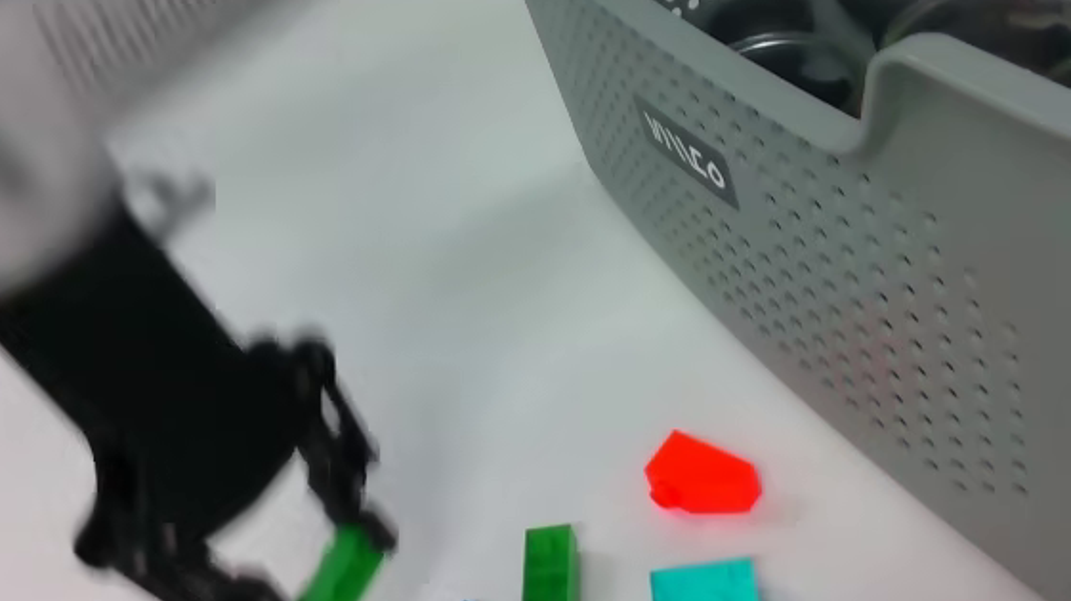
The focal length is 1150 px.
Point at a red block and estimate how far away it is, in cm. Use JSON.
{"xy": [695, 476], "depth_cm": 37.8}
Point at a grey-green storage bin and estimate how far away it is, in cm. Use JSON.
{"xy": [882, 250], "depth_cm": 28.1}
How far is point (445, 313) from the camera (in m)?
0.494
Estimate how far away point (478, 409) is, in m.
0.447
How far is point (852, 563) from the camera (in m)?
0.350
